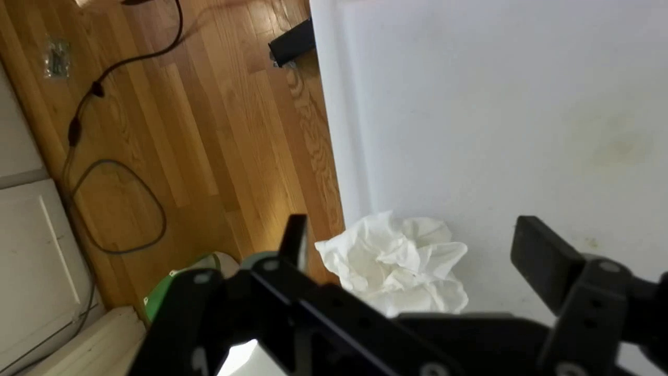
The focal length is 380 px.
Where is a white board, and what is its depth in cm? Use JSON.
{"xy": [497, 97], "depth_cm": 23.7}
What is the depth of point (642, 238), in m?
0.244
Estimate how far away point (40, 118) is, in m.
1.408
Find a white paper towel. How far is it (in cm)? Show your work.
Position in the image: (393, 256)
Opposite edges: (325, 267), (458, 260)
Size in pixels = sqrt((458 - 325)**2 + (267 - 260)**2) = 133 px
True size ~ 9.1 cm
Depth = focal length * true size / size in pixels = 380 * 9.1 / 133 = 26.0 cm
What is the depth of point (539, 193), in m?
0.246
